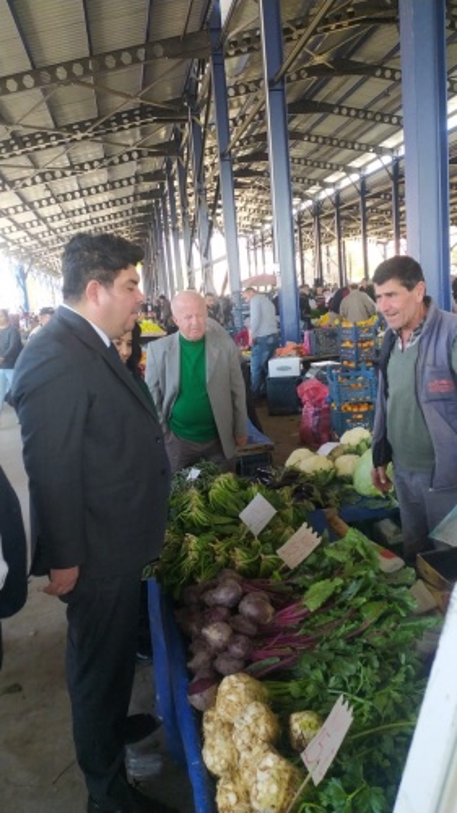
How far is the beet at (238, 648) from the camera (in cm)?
177.8
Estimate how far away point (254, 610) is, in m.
1.90
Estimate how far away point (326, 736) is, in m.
1.16
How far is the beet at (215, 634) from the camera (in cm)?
182.2
